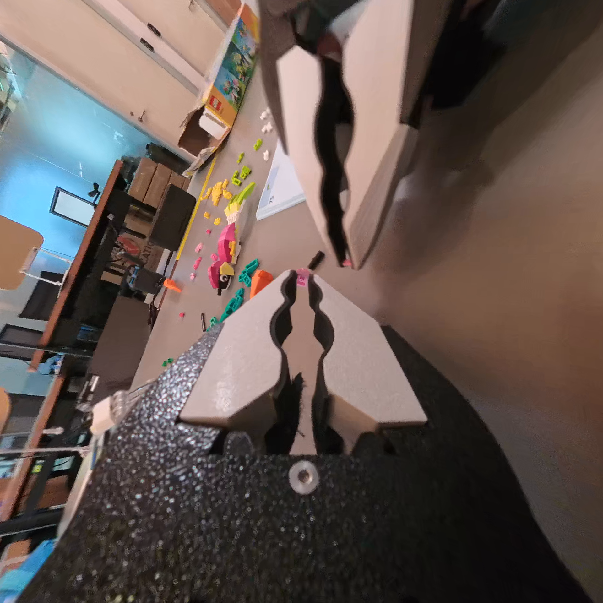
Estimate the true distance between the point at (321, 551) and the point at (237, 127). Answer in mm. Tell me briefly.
The 3D distance between the point at (321, 551) and the point at (237, 127) comes to 604mm.

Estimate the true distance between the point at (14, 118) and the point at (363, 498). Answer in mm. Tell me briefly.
The 3D distance between the point at (14, 118) and the point at (363, 498) comes to 4469mm.

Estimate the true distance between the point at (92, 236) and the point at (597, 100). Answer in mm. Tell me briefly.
The 3D distance between the point at (92, 236) and the point at (597, 100) comes to 1823mm.

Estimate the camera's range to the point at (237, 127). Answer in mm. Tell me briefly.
Looking through the camera, the point at (237, 127) is about 493mm away.

